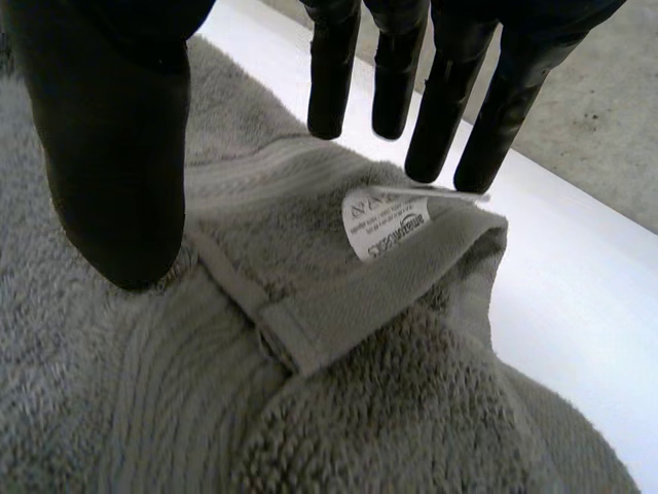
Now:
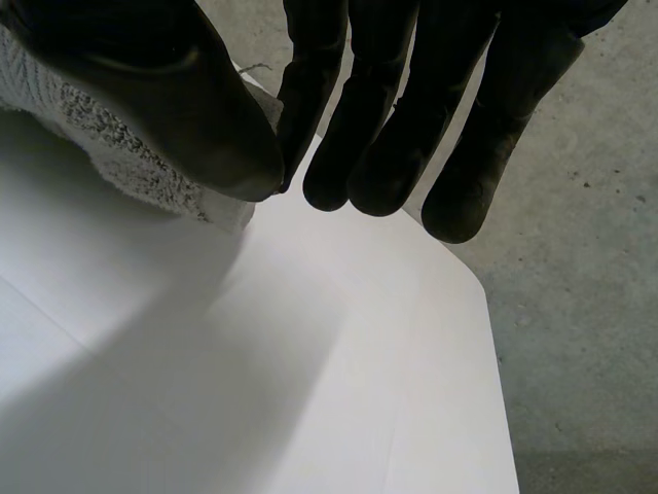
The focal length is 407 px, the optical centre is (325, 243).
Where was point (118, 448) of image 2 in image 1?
out of view
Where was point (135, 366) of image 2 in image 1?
out of view
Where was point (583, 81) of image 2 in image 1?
out of view
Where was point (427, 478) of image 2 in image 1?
out of view
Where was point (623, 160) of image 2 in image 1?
out of view
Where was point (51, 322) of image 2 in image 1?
out of view
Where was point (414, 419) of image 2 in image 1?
out of view
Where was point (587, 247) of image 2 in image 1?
out of view
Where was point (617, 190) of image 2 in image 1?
out of view
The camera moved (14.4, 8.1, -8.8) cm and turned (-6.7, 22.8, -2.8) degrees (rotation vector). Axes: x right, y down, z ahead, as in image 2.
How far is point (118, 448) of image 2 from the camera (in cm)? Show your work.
In image 1: out of view, so can't triangulate
Depth ≈ 16.4 cm
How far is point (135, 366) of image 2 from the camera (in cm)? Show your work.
In image 1: out of view, so can't triangulate
Depth ≈ 18.9 cm
